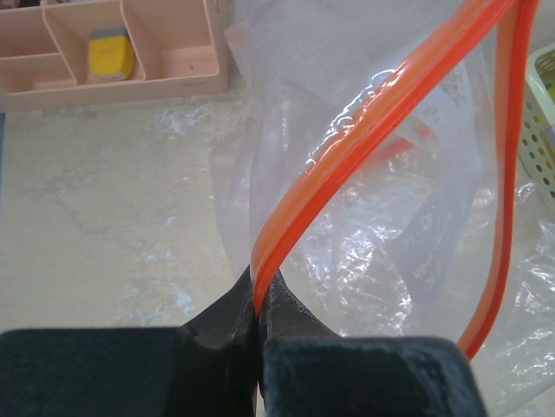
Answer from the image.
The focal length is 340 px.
Prompt: in the picture how much farther away point x=173, y=125 is than point x=393, y=396
Response: 37.1 centimetres.

Prompt: I need the actual distance from the yellow block @ x=111, y=53 to point x=393, y=396, not the on-screen one.
Response: 42.7 centimetres.

Prompt: Please compute the straight-line distance between point x=241, y=148 and point x=297, y=152.
Response: 6.5 centimetres.

Prompt: depth of the yellow block @ x=111, y=53
Response: 36.0 centimetres.

Prompt: Depth order question: does point x=369, y=304 come after point x=64, y=182 going away from the camera?
Response: Nope.

